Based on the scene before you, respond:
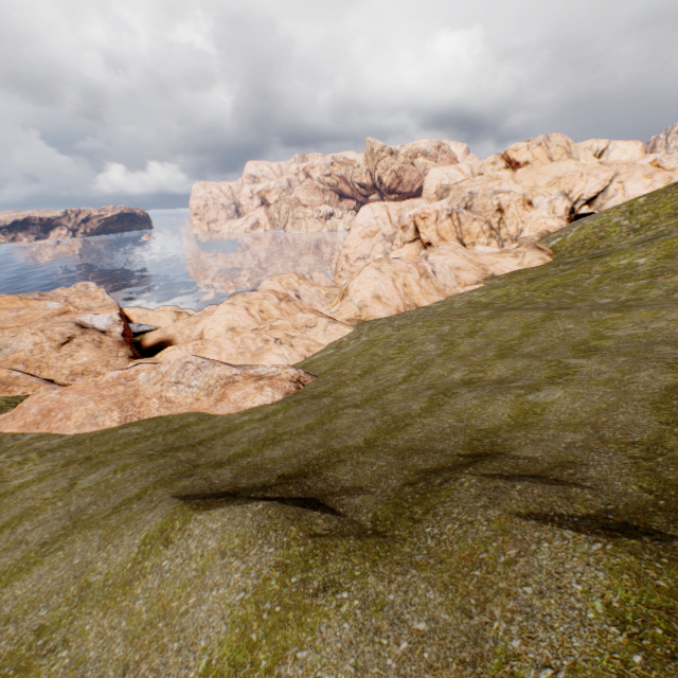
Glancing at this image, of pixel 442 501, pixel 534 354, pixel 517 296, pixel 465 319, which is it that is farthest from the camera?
pixel 517 296

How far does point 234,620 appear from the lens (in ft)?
14.1

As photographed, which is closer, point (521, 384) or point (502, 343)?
point (521, 384)

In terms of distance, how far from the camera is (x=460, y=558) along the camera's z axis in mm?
4379

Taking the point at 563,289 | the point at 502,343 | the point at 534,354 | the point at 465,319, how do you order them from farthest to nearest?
the point at 563,289, the point at 465,319, the point at 502,343, the point at 534,354

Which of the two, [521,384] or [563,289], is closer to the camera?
[521,384]

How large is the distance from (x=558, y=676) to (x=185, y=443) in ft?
42.9

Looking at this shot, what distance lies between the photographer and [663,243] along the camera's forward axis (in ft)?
93.7

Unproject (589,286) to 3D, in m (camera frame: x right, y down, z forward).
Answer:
(19.70, -4.12, 26.66)

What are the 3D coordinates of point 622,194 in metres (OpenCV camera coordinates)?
(51.12, -26.09, 61.16)

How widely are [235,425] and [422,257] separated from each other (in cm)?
4881

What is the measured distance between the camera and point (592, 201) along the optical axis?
64188 millimetres

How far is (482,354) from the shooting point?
1670 cm

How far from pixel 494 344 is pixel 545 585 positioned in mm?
15214

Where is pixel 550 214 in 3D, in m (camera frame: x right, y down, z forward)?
(40.91, -24.10, 65.62)

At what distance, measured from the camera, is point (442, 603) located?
12.8 feet

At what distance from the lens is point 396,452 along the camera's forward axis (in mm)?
8867

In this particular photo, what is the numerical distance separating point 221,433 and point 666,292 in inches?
1031

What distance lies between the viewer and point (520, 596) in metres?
3.68

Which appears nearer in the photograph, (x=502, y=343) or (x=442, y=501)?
(x=442, y=501)

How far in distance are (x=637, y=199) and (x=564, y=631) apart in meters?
71.4

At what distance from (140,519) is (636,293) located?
28.3 meters

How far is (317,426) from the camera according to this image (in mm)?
12555
